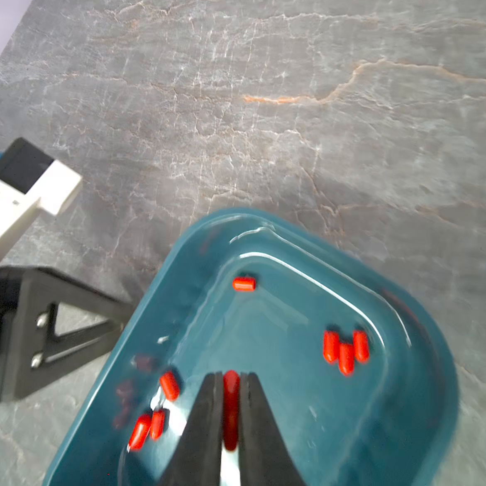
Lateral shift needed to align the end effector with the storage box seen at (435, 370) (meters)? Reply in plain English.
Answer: The off-center distance of the storage box seen at (435, 370) from the gripper centerline is 0.099 meters right.
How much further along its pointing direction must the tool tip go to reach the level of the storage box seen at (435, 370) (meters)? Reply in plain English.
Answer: The axial distance from the jaws to the storage box seen at (435, 370) is 0.031 meters.
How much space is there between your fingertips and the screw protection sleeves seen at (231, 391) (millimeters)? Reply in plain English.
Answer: From the end effector fingertips to the screw protection sleeves seen at (231, 391) it is 11 millimeters.
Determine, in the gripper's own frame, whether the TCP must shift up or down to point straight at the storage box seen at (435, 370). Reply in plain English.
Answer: To aim directly at the storage box seen at (435, 370), the end effector must shift, in its own frame, down.
